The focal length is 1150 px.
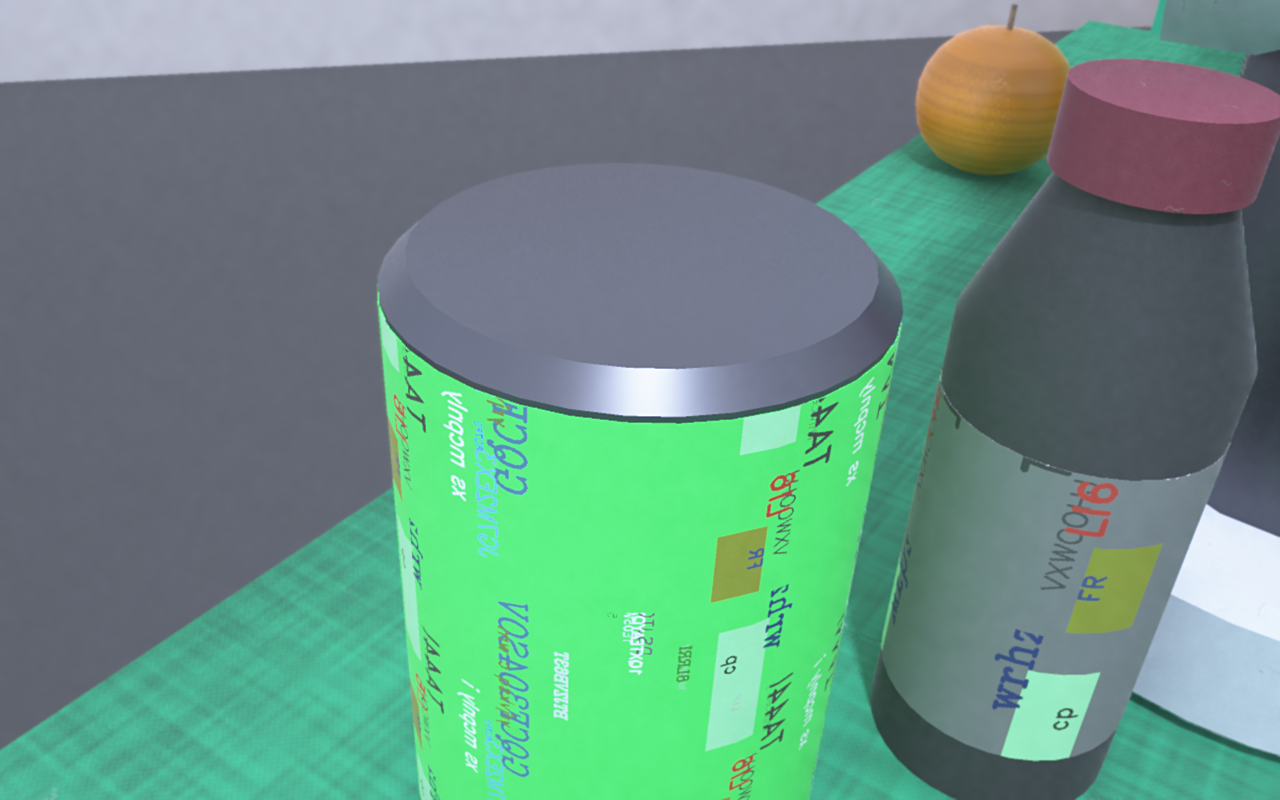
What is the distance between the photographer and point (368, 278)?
217.3 centimetres

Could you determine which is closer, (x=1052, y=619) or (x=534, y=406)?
(x=534, y=406)

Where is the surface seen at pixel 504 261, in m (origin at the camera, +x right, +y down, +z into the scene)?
(-0.018, -0.019, 0.156)

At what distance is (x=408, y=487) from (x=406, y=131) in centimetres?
283.2

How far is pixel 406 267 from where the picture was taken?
153 mm

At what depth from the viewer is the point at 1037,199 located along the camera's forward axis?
17.8 cm

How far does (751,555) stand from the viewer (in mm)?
148

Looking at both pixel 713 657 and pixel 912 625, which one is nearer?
pixel 713 657

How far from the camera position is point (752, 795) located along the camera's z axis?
17.8cm

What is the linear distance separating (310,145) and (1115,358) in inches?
109.43

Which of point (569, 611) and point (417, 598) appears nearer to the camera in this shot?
point (569, 611)

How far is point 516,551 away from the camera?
0.15 meters

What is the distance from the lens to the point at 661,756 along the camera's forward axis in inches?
6.48

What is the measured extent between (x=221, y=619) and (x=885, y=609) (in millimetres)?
148

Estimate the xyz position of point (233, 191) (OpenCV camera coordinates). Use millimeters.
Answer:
(-883, -453, 2489)

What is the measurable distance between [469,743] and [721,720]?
1.56 inches

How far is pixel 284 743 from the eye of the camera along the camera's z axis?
0.730 ft
